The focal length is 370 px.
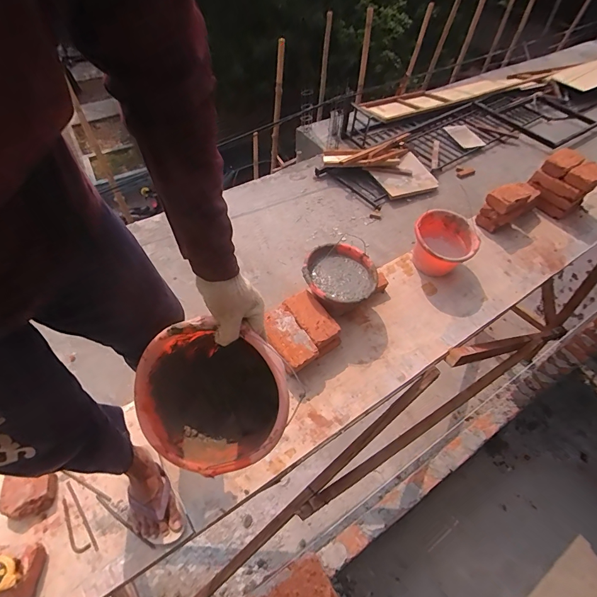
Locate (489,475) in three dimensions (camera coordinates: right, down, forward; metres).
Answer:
(1.098, 1.015, 2.122)

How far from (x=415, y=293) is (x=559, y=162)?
0.922m

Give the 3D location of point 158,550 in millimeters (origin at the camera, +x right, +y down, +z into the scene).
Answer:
(-329, 593, 868)

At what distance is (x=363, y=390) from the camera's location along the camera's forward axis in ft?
3.767

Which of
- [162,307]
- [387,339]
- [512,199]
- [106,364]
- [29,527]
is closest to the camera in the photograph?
[162,307]

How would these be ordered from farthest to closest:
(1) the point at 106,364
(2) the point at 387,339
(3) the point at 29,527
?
(1) the point at 106,364 → (2) the point at 387,339 → (3) the point at 29,527

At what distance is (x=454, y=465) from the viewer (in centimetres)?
185.1

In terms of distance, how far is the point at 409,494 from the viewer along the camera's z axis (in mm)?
1793

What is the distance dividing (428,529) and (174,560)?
1317mm

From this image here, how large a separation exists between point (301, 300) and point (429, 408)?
1.591m

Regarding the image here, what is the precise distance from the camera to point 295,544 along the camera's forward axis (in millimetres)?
1871

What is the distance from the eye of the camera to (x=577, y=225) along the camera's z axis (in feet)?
5.269

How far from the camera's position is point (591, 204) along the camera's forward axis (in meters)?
1.773

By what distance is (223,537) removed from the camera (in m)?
1.881

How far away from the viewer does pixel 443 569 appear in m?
1.842

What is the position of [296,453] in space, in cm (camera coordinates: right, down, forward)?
(-0.6, 43.0, 102.4)

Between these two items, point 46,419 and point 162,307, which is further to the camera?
point 162,307

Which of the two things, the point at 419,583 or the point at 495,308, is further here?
the point at 419,583

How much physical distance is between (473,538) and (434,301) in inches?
55.89

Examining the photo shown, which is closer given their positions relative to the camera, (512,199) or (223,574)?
(223,574)

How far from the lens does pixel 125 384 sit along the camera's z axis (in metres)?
2.273

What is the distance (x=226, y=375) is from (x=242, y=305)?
0.719 ft

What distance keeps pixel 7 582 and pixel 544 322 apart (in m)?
2.783
